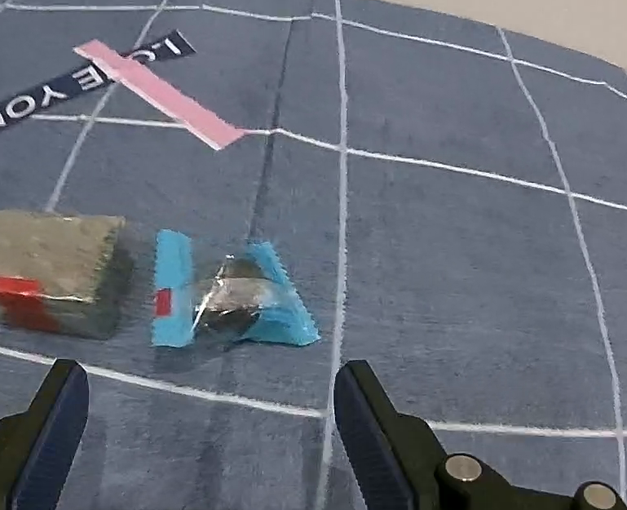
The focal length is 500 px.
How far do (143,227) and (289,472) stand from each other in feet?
0.36

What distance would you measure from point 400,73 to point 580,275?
15.3 centimetres

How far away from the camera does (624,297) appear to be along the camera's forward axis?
212mm

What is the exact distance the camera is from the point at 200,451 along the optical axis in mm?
148

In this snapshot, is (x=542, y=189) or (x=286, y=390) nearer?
(x=286, y=390)

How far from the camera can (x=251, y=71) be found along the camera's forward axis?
0.862ft

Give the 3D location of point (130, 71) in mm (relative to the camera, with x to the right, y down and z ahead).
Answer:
(-99, -103, 253)

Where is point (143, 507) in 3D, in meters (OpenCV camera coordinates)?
(-0.049, 0.079, 0.134)

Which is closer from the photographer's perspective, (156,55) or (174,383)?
(174,383)

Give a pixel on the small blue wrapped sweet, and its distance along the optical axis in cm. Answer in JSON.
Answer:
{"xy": [233, 294], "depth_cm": 15.7}

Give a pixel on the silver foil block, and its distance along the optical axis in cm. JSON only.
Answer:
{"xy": [37, 278], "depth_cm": 14.4}

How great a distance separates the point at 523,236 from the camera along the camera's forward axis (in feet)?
0.73

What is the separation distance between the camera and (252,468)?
0.486 feet

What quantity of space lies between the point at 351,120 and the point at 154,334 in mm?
155

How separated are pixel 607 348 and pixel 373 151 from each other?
5.68 inches

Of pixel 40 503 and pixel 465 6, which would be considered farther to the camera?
pixel 465 6

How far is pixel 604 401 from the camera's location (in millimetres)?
180

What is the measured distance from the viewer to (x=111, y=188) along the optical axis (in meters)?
0.20

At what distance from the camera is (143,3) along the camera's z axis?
11.82 inches
